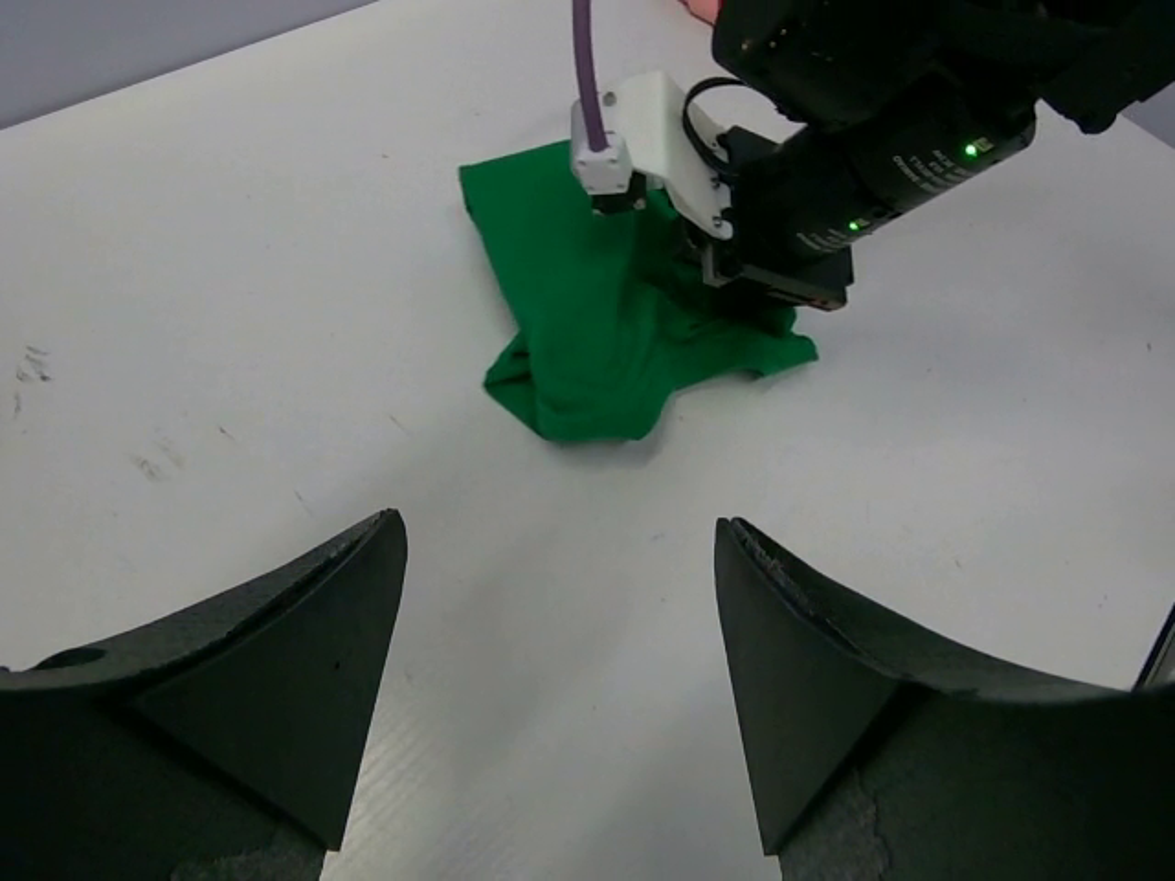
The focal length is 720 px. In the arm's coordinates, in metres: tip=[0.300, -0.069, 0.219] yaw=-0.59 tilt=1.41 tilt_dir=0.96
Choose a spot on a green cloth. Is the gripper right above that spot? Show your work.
Green cloth: pixel (621, 325)
Spot straight below the gripper: (504, 711)
Offset right in the image ~ 0.050 m
Offset up in the image ~ 0.206 m
Image right, in the arm's axes = (cos(yaw), sin(yaw)) = (cos(-0.59), sin(-0.59)) = (0.831, -0.556)
Image up, in the arm's axes = (-sin(yaw), cos(yaw)) = (0.556, 0.831)
Move = offset right * image right + offset up * image up = 0.050 * (0.831, -0.556) + 0.206 * (0.556, 0.831) = (0.156, 0.143) m
Goal = tip + move = (0.300, -0.069) + (0.156, 0.143) = (0.456, 0.074) m
Distance to move = sqrt(0.156**2 + 0.143**2) = 0.212 m
Lined up (within 0.02 m)? 0.212 >= 0.02, so no
